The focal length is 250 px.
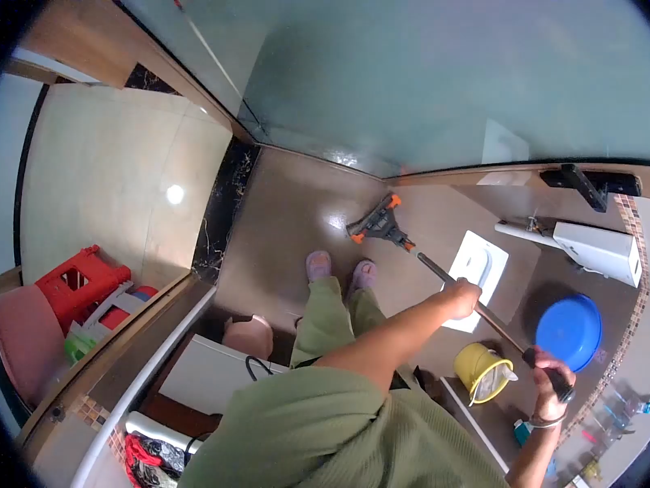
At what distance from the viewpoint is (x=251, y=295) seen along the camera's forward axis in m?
1.189

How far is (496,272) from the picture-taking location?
1351mm

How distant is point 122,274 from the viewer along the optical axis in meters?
1.107

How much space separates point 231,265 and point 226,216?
0.237m

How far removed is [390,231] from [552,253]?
5.024ft

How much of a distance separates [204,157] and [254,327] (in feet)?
2.881

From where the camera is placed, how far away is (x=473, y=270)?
137.8 cm

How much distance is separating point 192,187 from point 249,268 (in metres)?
0.492

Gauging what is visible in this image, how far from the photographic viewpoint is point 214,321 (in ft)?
3.718

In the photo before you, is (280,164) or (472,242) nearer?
(280,164)

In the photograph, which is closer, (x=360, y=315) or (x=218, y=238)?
(x=360, y=315)

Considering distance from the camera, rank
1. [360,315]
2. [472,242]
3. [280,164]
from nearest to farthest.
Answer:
[360,315] → [280,164] → [472,242]

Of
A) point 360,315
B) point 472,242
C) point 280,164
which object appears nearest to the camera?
point 360,315

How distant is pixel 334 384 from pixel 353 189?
3.396 ft

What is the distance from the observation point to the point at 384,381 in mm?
245

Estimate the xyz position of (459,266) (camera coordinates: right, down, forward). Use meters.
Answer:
(0.805, 0.135, 1.339)

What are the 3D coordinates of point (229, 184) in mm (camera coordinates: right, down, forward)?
(-447, -273, 1074)

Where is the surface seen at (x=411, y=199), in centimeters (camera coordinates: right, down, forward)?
(41.0, -21.4, 113.0)

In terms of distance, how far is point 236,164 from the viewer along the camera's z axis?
3.482 ft

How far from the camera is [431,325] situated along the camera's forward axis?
1.112 feet

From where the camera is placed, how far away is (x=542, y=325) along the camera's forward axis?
95.1cm

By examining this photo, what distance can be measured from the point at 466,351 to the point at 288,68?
2.026m
